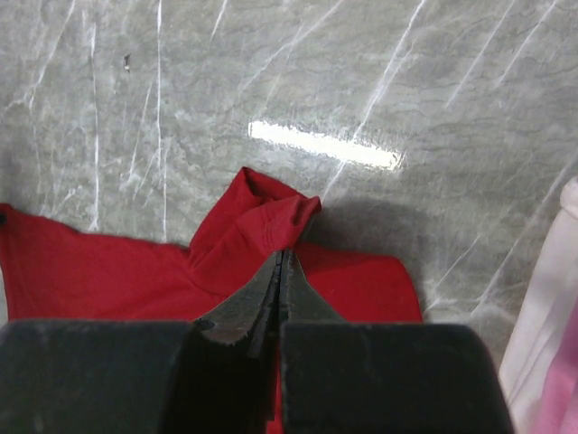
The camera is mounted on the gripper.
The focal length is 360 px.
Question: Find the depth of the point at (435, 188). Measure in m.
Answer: 0.213

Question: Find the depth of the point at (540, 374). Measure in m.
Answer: 0.145

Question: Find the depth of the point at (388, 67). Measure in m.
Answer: 0.219

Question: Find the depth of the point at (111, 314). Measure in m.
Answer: 0.392

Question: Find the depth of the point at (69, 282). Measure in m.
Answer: 0.430

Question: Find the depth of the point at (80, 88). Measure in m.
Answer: 0.379

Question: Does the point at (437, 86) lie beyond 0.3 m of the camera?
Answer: No.

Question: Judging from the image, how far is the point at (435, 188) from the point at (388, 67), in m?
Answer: 0.080

